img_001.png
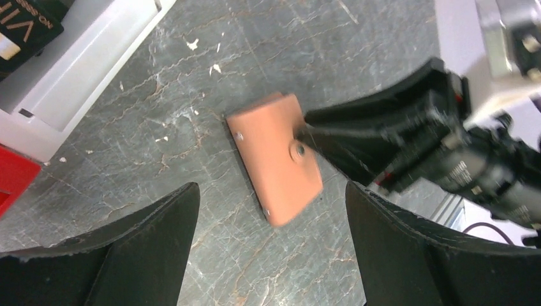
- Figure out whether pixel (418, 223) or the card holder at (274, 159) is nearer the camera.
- Pixel (418, 223)
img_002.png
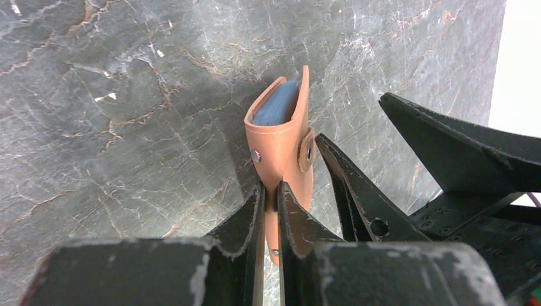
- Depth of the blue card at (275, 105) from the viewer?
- Around 14.5 centimetres
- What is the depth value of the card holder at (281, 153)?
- Around 12.7 centimetres
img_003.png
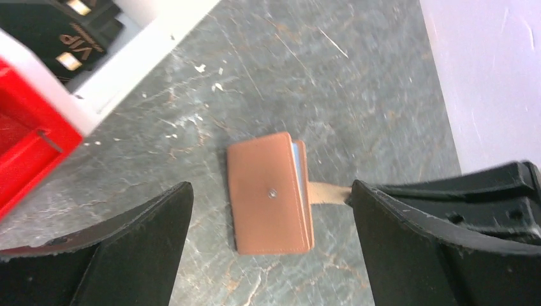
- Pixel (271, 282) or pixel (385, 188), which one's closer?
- Pixel (385, 188)
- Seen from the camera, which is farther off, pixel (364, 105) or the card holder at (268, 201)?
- Pixel (364, 105)
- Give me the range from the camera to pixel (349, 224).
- Around 37.6 centimetres
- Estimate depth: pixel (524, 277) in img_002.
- Around 9.2 centimetres
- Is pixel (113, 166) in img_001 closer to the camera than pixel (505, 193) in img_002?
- No
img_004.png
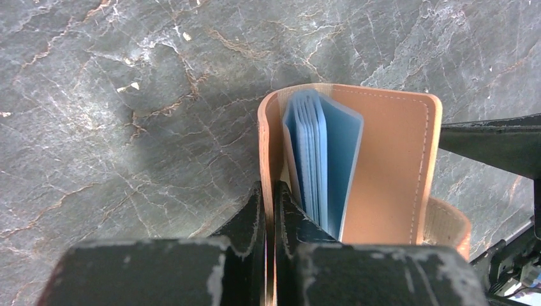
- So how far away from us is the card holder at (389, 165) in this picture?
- Around 13.3 centimetres
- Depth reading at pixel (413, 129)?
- Around 12.2 centimetres
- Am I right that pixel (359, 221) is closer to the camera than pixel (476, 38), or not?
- Yes
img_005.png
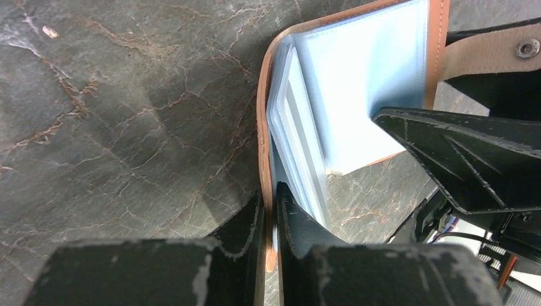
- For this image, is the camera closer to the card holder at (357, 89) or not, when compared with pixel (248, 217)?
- No
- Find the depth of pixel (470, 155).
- Around 13.9 centimetres
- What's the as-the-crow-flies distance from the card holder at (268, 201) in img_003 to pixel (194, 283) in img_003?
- Around 9.8 centimetres
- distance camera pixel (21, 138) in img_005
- Around 9.0 centimetres
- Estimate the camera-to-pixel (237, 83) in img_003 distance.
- Around 30.0 centimetres
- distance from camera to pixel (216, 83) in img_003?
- Around 28.4 centimetres
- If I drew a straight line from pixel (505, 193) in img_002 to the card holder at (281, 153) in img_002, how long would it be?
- Around 11.8 centimetres
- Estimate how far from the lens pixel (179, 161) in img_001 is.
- Around 20.2 centimetres
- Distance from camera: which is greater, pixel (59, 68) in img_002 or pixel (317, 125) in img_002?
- Pixel (317, 125) in img_002
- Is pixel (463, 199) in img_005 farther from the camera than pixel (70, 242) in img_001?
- Yes
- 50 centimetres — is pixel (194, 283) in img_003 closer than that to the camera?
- Yes
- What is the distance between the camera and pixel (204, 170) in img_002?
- Around 16.9 centimetres
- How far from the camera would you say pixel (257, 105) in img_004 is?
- Around 14.7 centimetres
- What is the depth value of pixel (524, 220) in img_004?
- Around 33.6 centimetres
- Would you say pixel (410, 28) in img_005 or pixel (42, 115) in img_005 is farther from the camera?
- Pixel (410, 28) in img_005
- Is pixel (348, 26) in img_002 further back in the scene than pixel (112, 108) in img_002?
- Yes
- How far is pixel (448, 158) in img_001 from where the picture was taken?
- Around 19.1 centimetres
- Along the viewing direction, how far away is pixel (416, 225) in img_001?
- Around 8.6 centimetres
